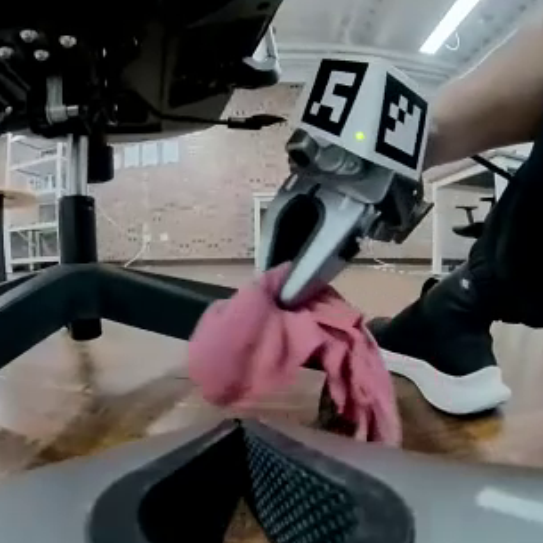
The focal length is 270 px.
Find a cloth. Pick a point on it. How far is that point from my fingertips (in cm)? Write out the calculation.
Where the fingertips would meet: pixel (251, 414), depth ≈ 11.0 cm
Cloth: pixel (285, 342), depth ≈ 19.8 cm
Ahead = object depth − fingertip depth = 19.8 − 11.0 = 8.8 cm
Right of the fingertips ≈ 3.2 cm
Down from the fingertips ≈ -1.5 cm
Straight-line distance = √(ahead² + right² + down²) = √(8.8² + 3.2² + (-1.5)²) = 9.5 cm
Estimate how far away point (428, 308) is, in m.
0.292
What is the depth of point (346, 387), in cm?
18.6
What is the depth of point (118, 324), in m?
0.656
